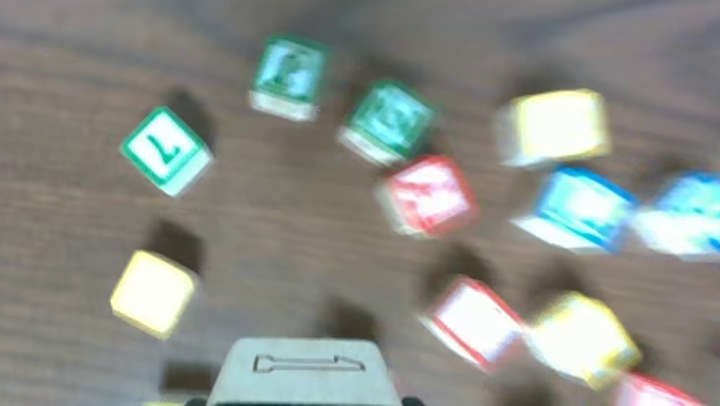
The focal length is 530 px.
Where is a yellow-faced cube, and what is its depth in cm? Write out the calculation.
Position in the image: (152, 294)
Edges: (135, 323), (170, 261)
Apparent size = sqrt((170 - 135)**2 + (323 - 261)**2) = 71 px
Real size ~ 3.4 cm
Depth = focal length * real size / apparent size = 530 * 3.4 / 71 = 25.4 cm
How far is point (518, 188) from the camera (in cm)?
28.9
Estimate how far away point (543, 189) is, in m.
0.27
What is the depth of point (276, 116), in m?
0.29
